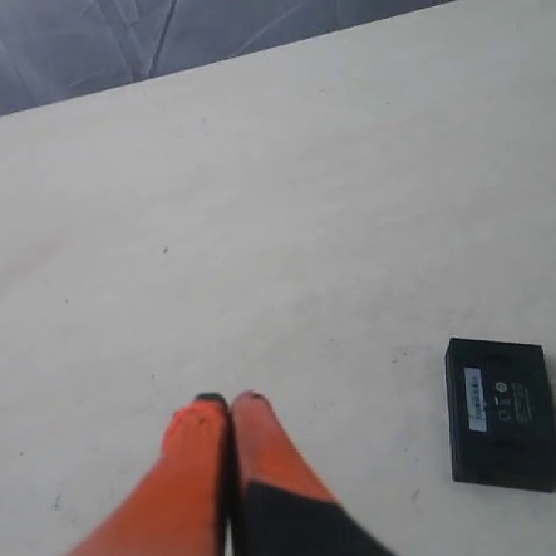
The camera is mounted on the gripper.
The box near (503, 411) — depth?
35.2 centimetres

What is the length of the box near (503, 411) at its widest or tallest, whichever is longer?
8.4 centimetres

